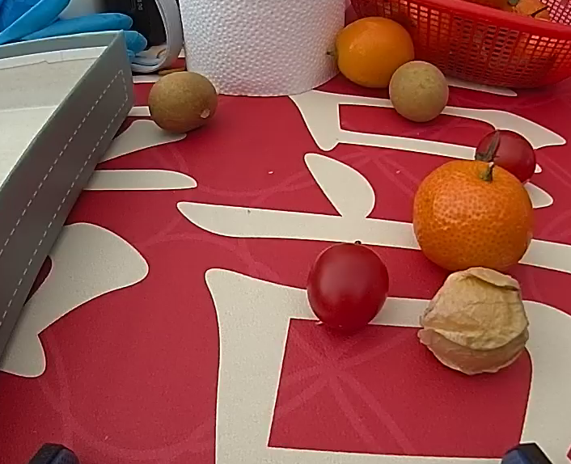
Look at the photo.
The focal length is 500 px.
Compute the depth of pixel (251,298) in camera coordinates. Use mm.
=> I'd estimate 142 mm.
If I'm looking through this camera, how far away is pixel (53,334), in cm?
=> Maybe 13.3 cm.
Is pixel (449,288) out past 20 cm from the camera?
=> no
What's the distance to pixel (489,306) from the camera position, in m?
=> I'd estimate 0.111 m.
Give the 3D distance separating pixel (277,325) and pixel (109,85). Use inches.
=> That's roughly 4.5 in.
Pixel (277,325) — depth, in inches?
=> Roughly 5.3 in from the viewpoint.
